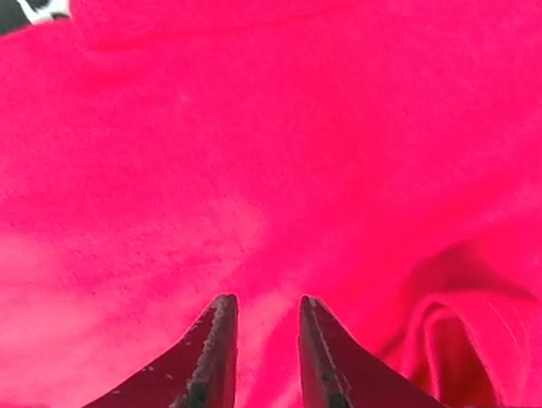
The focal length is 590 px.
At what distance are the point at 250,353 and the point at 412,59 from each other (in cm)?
10.1

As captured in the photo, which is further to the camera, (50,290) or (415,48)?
(50,290)

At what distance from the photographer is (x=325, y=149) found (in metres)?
0.163

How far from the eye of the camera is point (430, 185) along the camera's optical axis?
6.43 inches

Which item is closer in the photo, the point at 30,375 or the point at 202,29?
the point at 202,29

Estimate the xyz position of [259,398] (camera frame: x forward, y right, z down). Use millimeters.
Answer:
(189, -4, 63)

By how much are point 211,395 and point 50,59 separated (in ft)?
0.363

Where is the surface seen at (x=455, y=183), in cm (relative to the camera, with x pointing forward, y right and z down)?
(16.5, 5.2, -0.6)

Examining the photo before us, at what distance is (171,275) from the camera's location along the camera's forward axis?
186mm

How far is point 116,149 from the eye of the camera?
0.572 ft

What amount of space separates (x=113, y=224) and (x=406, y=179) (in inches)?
3.51

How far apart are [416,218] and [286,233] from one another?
3.7cm

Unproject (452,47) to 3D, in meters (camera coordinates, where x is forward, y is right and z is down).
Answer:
(0.162, 0.050, -0.043)

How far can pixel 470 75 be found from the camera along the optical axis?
0.163 meters

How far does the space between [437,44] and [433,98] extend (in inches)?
0.57

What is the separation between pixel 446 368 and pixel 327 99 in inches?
3.26

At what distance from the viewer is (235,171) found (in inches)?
6.63

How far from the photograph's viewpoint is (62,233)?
18.4cm

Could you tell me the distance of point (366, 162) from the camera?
16.3cm

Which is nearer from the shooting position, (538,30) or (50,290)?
(538,30)

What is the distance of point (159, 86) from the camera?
0.168 metres
